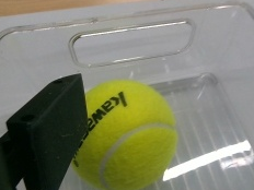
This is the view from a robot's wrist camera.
Compute the depth of the tennis ball located at <127, 137> in camera coordinates. -> 0.122 m.
Compute the depth of the point at <97, 49> in camera coordinates. -> 0.233 m.
Compute the depth of the point at <59, 129> in camera coordinates. -> 0.084 m.
Compute the depth of the point at <77, 131> in camera coordinates. -> 0.095 m.
Compute the depth of the point at <32, 20> in camera coordinates. -> 0.268 m.
Compute the depth of the point at <22, 117> in camera coordinates. -> 0.076 m.
From where this photo was taken, how far away is the point at <253, 82>? -> 0.188 m.
From where this photo was taken, how far away is the point at <168, 134>? -> 0.131 m.
